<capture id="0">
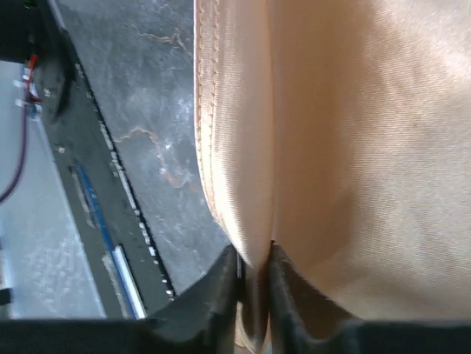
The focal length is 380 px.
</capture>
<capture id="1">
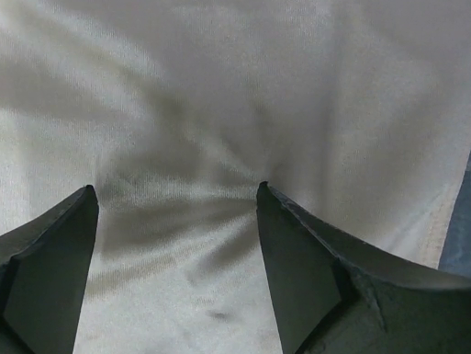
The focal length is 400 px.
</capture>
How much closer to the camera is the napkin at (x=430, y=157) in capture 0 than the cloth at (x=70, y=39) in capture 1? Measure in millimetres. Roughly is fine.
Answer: 23
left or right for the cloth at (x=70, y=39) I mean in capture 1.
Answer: left
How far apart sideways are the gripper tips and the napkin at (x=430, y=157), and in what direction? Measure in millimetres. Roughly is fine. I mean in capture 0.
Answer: right 57
